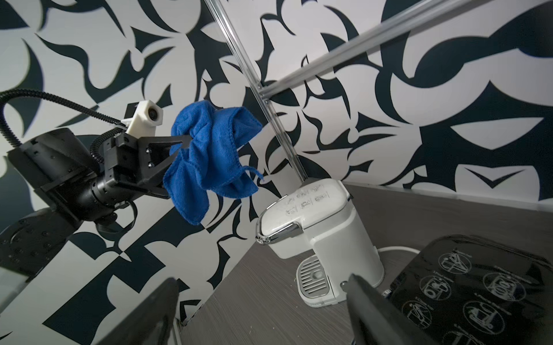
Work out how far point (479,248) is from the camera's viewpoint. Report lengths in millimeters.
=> 191
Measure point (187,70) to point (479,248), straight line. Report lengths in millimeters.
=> 744
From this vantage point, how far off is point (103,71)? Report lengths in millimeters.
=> 515
